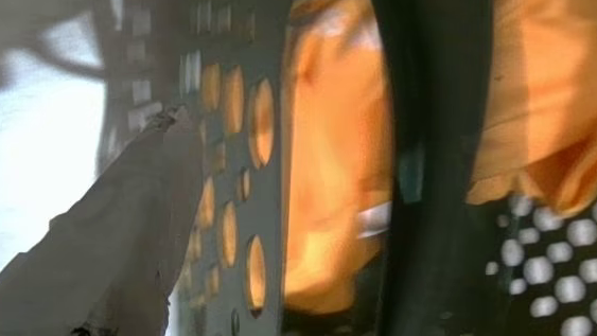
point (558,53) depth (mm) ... 298
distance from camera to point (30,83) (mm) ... 422
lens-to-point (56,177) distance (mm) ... 436
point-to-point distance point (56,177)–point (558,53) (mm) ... 300
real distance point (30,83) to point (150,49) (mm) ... 70
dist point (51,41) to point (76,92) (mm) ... 32
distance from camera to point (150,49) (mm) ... 441
